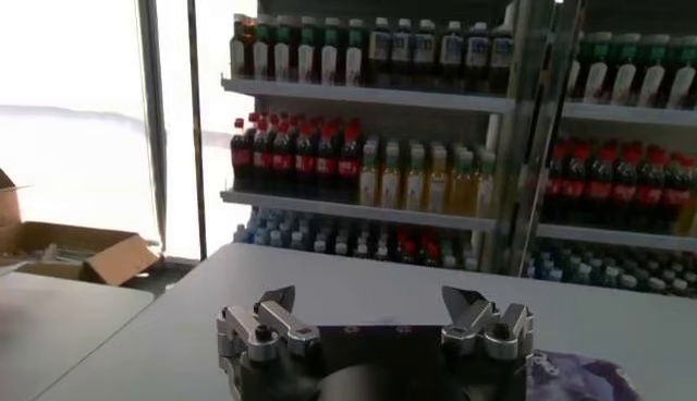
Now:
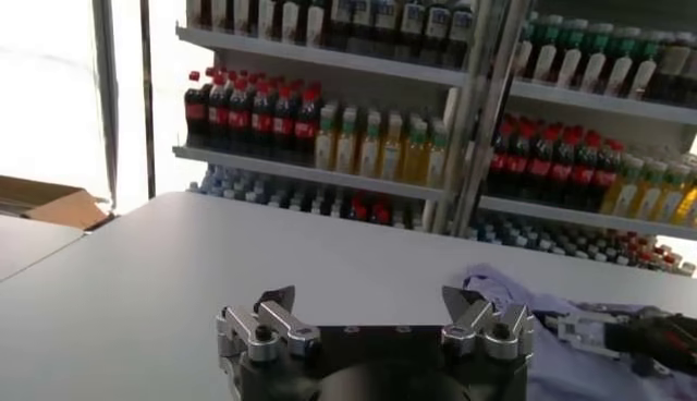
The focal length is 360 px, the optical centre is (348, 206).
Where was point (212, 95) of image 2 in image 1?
[257, 140]
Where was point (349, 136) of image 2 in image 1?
[393, 171]
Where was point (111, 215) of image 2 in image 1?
[162, 257]
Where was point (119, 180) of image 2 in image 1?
[168, 224]
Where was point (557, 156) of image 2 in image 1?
[618, 176]
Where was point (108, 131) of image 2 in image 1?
[157, 178]
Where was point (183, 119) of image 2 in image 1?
[230, 165]
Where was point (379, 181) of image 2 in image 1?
[426, 214]
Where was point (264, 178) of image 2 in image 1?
[308, 216]
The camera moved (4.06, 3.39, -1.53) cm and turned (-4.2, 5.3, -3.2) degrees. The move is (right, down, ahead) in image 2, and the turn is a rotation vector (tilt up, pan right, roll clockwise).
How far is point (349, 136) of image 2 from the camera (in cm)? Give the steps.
Match in image 1: (393, 171)
Lens distortion: small
Corrected for the turn = (393, 171) rotated by (4.2, -5.3, 3.2) degrees = (362, 146)
Parallax in x = 362 - 349 = 13 px
Pixels from centre = 362 - 348 = 14 px
Depth = (focal length · move right - pixels from centre · move ahead) / parallax = (360 · 4.06 - 14 · (-1.53)) / 13 = (1461.6 - (-21.42)) / 13 = 1483.02 / 13 = 114.1 cm
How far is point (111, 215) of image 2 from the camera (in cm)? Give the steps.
Match in image 1: (162, 257)
Lens distortion: small
Corrected for the turn = (162, 257) rotated by (4.2, -5.3, 3.2) degrees = (117, 220)
Parallax in x = 117 - 111 = 6 px, too small to triangulate
Estimated depth ≈ 202.4 cm
